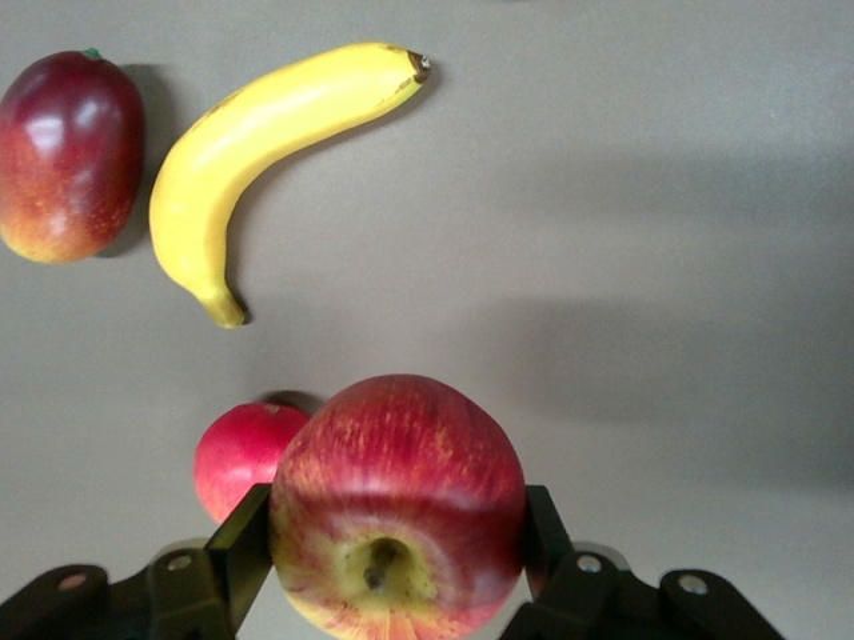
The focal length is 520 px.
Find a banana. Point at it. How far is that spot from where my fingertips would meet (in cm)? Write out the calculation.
Where the fingertips would meet: pixel (398, 521), depth ≈ 16.4 cm
Banana: pixel (327, 94), depth ≈ 24.6 cm
Ahead = object depth - fingertip depth = 24.6 - 16.4 = 8.2 cm
Right of the fingertips ≈ -3.9 cm
Down from the fingertips ≈ -17.3 cm
Distance = sqrt(ahead^2 + right^2 + down^2) = sqrt(8.2^2 + (-3.9)^2 + (-17.3)^2) = 19.5 cm
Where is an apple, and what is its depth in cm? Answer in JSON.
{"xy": [398, 487], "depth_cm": 12.3}
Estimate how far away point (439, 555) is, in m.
0.12
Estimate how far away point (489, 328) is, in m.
0.31
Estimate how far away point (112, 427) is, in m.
0.37
